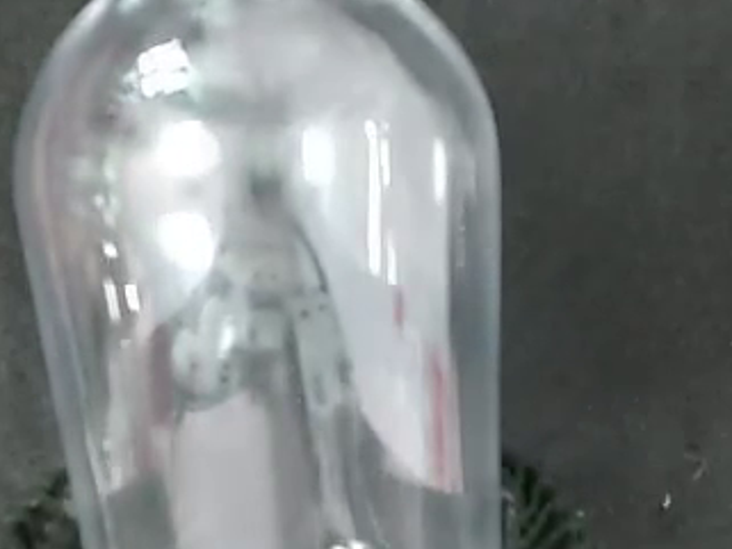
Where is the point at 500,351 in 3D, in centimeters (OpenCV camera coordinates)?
(1.8, 1.1, 14.2)

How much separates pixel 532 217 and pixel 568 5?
0.089 feet

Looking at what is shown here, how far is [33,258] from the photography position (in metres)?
0.122

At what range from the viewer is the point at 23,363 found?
14.0cm

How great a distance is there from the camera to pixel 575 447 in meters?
0.145

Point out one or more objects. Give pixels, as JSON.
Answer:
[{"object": "clear uncapped bottle", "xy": [265, 265]}]

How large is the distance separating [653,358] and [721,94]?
0.036 metres

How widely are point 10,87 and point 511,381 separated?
7.7 centimetres

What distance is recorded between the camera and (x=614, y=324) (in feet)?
0.466

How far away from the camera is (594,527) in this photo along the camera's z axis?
0.147 meters

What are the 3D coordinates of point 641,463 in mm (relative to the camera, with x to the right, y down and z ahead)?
(39, 27, 145)

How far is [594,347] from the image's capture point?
143 millimetres

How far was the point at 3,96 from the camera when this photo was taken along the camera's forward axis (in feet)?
0.444

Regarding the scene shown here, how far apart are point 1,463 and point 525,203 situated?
81 millimetres

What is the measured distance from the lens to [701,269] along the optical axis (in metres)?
0.141
